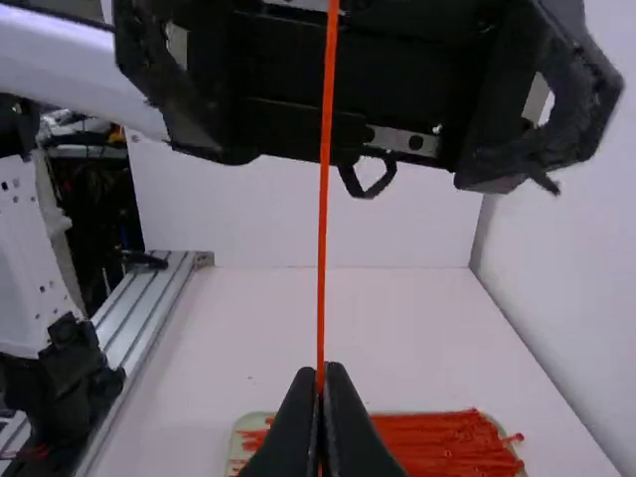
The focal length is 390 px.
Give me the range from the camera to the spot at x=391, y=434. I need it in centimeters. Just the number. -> 52.3
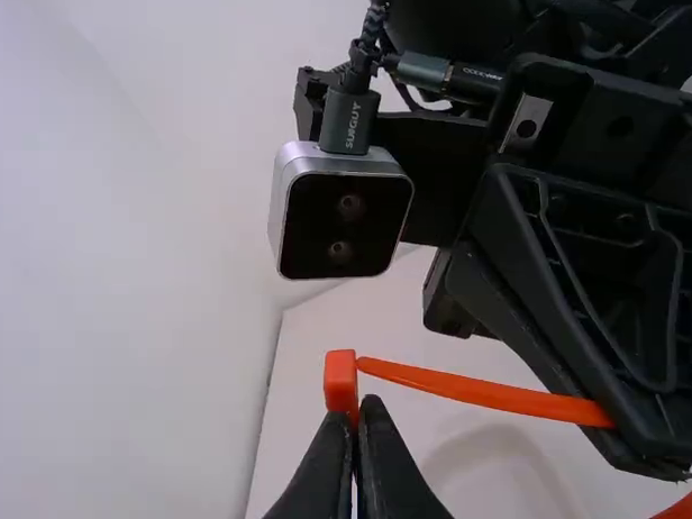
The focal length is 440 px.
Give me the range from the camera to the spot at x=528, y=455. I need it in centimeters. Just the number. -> 46.0
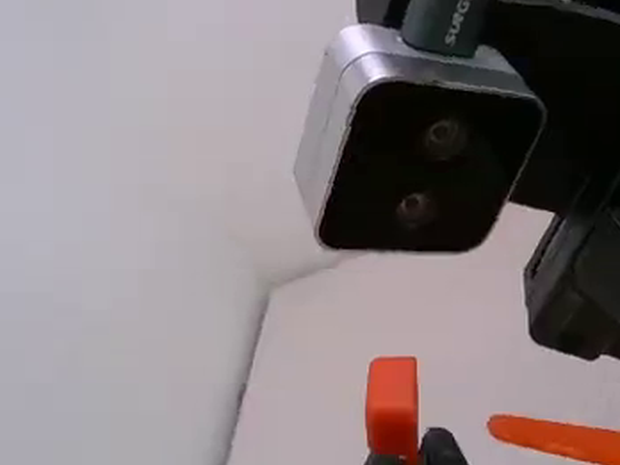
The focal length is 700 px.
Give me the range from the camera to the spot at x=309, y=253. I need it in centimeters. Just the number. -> 105.4
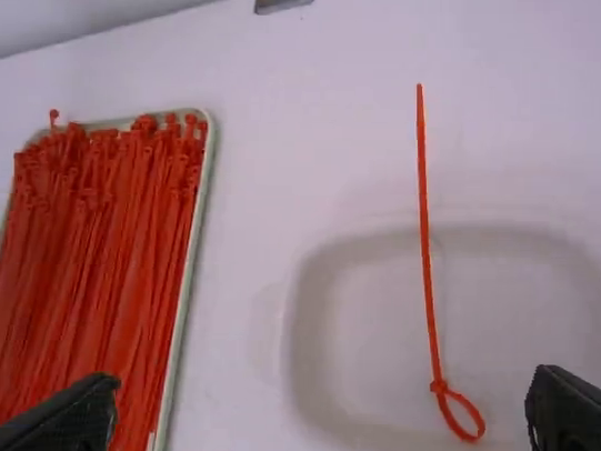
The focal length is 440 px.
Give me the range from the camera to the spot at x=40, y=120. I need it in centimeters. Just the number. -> 52.7
